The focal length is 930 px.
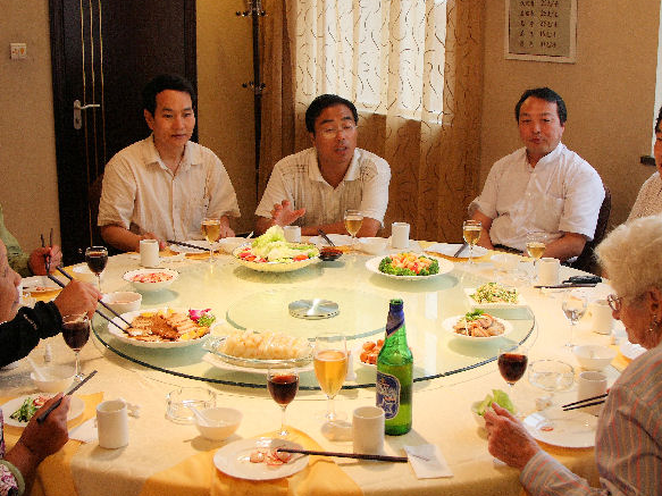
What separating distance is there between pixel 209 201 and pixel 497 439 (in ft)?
8.24

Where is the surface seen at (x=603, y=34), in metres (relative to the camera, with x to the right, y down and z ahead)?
(1.27, -0.99, 4.29)

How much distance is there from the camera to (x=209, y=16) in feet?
20.9

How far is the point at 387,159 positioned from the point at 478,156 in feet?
1.84

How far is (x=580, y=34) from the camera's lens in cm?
439

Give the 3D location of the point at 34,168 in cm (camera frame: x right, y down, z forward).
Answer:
(-192, -52, 606)

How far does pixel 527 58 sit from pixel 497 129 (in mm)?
421

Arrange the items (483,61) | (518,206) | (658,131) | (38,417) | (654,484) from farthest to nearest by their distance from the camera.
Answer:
(483,61) > (518,206) > (658,131) > (38,417) > (654,484)

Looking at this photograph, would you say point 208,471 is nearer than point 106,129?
Yes

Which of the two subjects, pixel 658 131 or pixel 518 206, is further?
pixel 518 206

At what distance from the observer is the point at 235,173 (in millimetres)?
6715

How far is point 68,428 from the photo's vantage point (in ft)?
6.54

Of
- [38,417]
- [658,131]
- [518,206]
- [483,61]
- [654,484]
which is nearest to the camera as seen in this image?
[654,484]

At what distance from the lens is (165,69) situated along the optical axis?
629 centimetres

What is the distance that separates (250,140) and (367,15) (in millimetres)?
1541

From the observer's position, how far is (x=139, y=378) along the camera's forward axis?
2.25 metres

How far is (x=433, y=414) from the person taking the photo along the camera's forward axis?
6.73 ft

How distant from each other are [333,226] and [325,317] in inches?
54.1

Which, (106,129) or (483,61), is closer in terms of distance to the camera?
(483,61)

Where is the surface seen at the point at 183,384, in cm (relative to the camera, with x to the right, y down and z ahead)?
(-35, 32, 221)

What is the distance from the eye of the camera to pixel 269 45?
20.5 ft

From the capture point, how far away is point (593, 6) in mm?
4315

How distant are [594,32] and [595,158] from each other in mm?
590
